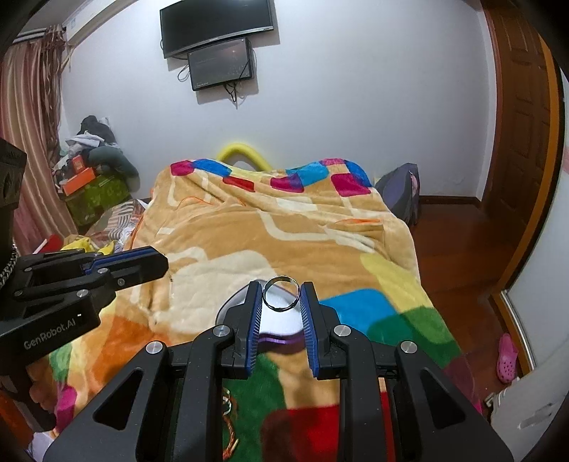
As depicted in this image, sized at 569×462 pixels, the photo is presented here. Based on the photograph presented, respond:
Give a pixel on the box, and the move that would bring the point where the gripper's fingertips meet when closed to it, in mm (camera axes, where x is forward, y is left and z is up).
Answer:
(280, 339), offset (70, -2, -66)

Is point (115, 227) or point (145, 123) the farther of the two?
point (145, 123)

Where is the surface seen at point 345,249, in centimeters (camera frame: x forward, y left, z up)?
(35.0, -11.2, -2.3)

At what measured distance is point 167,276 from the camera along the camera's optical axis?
326 millimetres

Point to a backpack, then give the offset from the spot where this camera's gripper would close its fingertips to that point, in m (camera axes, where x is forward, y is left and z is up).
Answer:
(402, 195), offset (1.048, -0.763, 0.277)

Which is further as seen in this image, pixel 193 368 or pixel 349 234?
pixel 349 234

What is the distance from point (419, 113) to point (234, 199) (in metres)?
1.41

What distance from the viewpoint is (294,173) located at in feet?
2.52

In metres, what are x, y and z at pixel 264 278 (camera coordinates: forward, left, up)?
(0.316, 0.019, -0.062)

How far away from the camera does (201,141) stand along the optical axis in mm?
1360

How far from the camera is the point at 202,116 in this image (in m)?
1.25

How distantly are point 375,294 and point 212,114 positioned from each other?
4.680 feet

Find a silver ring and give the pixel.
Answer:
(280,294)

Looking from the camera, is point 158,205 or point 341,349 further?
point 158,205

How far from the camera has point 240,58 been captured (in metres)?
0.96

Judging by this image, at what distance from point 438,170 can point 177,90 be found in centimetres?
198.1

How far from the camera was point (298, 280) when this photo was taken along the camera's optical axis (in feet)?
0.97

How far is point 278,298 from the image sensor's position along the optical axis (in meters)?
0.23

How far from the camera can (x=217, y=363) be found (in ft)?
0.21

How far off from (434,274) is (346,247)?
955mm
